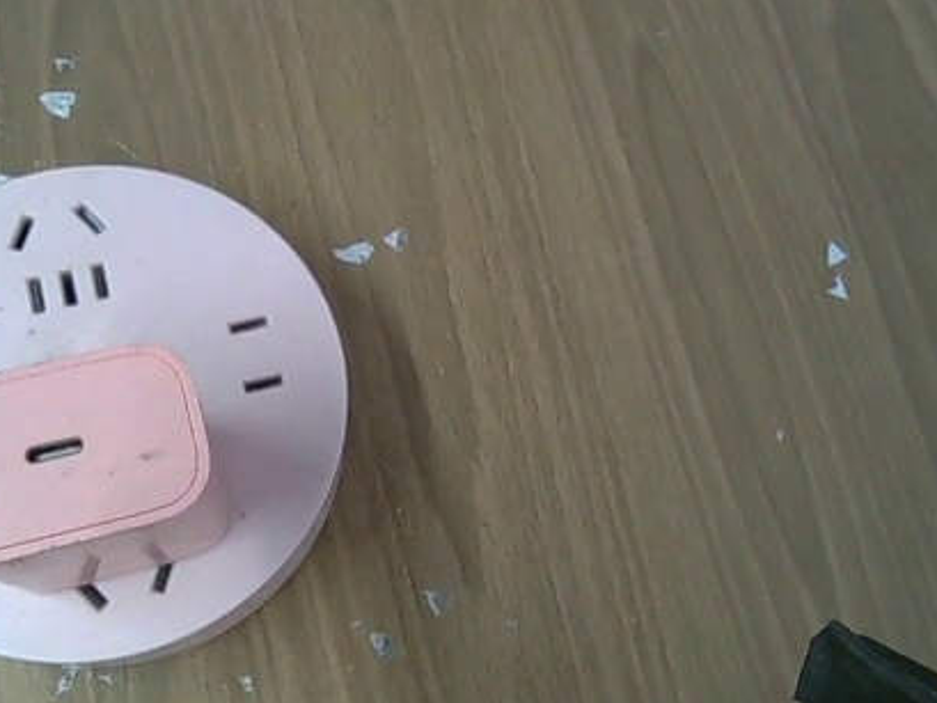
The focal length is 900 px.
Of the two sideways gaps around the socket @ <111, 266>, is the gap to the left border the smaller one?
yes
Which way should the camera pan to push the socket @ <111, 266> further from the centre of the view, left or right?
right
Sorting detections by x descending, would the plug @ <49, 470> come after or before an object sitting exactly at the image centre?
after
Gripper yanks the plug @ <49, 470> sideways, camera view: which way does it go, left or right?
right
